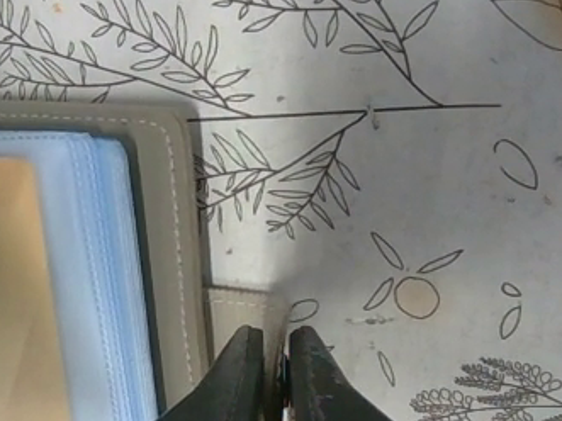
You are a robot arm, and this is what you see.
(1) How far off is the surface at (308, 367) from whoever took this picture? Measure in inches.
Solution: About 4.5 inches
(2) The surface at (70, 243) is how far from the camera? Measure in inches.
Solution: About 6.2 inches
(3) How far back from the lens is the surface at (320, 218)? Measure in inches.
Solution: About 6.0 inches
(4) How far does the surface at (320, 218) sit from the surface at (70, 243)? Measure in inches.
Solution: About 2.1 inches
(5) Tell me how far it is between the surface at (12, 185) and the surface at (33, 258). Measure in inches.
Solution: About 0.7 inches
(6) Guess how far the surface at (33, 258) is from the lens. Measure in inches.
Solution: About 6.4 inches
